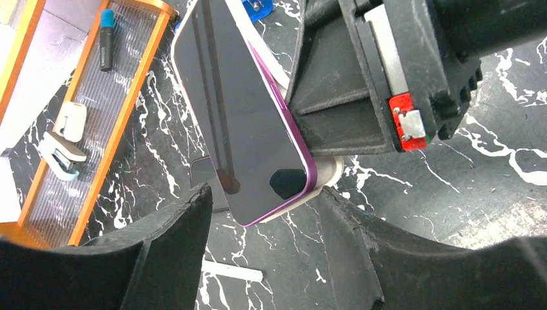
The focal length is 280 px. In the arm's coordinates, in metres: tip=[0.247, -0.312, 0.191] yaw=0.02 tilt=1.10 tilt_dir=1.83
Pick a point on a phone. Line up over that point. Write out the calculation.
Phone: pixel (258, 152)
Going straight down, the gripper lands at: (266, 191)
Gap right in the image ~ -0.003 m
Gap up in the image ~ 0.021 m
Image right, in the arm's axes = (cos(yaw), sin(yaw)) = (cos(0.02), sin(0.02)) = (1.000, 0.020)
Image up, in the arm's axes = (-sin(yaw), cos(yaw)) = (-0.020, 1.000)
Move = gap right * image right + gap up * image up = -0.003 * (1.000, 0.020) + 0.021 * (-0.020, 1.000) = (-0.003, 0.021) m
New position = tip + move = (0.247, -0.312) + (-0.003, 0.021) = (0.244, -0.291) m
Distance to move = sqrt((-0.003)**2 + 0.021**2) = 0.021 m
Lined up to begin with (within 0.02 m)? 0.021 >= 0.02, so no
